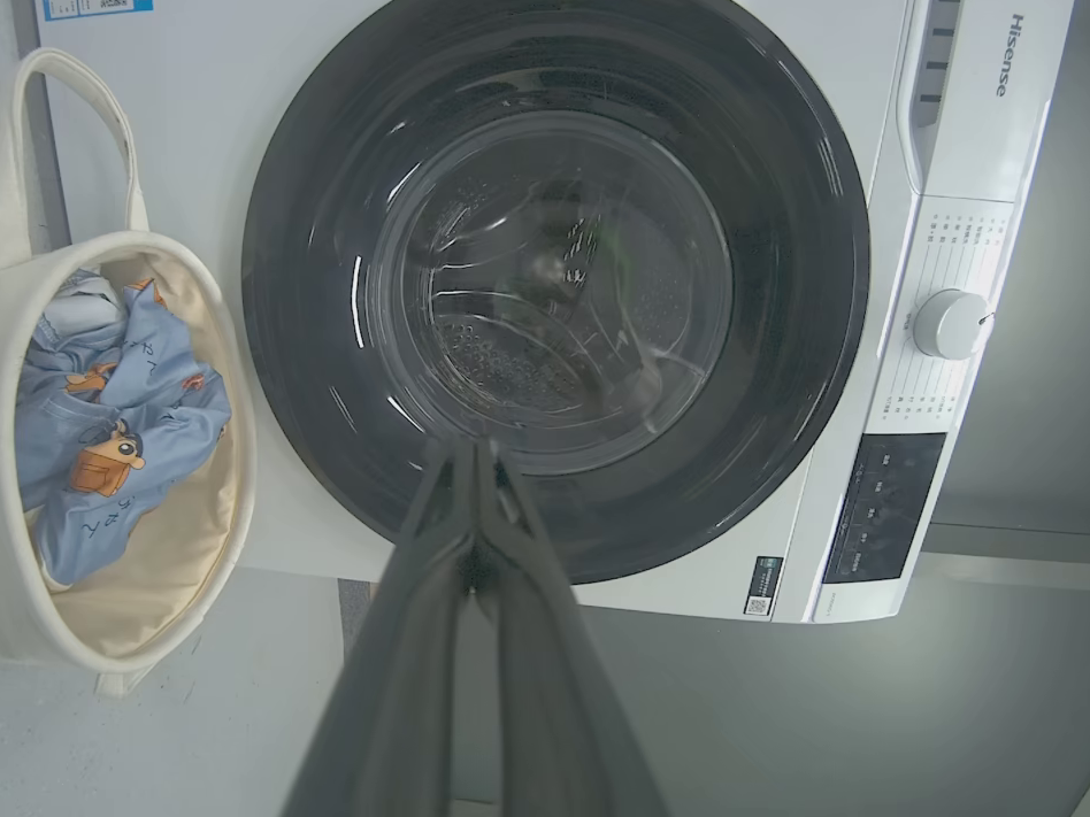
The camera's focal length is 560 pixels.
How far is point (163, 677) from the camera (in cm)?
76.2
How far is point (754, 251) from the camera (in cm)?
44.4
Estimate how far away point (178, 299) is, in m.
0.469
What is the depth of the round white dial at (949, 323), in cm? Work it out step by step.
Actual size ≈ 5.8 cm
Edges: (917, 315), (988, 333)
Size in pixels = √((988 − 917)² + (333 − 315)²) = 73 px
Distance from the camera = focal length × actual size ÷ size in pixels = 560 × 5.8 ÷ 73 = 44.5 cm
